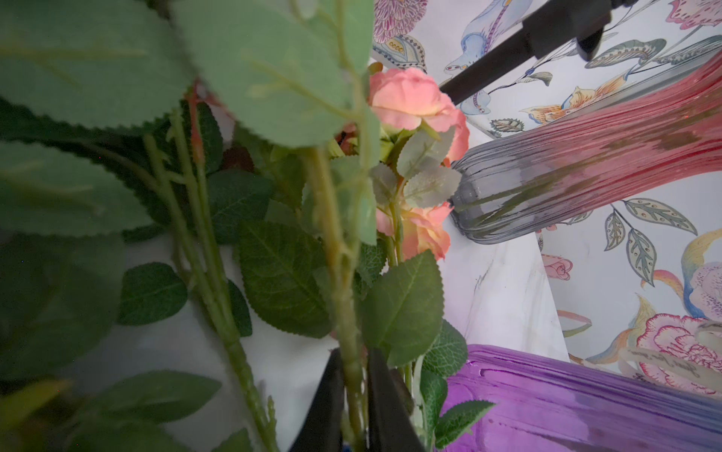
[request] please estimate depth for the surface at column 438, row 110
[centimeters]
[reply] Approx. 12.9 cm
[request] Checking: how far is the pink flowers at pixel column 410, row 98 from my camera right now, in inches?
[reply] Approx. 4.8 in
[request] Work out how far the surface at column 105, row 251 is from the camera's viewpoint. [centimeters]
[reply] Approx. 6.2 cm
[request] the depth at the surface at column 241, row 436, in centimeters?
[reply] Approx. 7.3 cm
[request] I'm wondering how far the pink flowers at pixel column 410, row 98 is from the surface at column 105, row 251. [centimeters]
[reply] Approx. 12.2 cm
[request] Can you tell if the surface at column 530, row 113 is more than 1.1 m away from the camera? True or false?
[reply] False
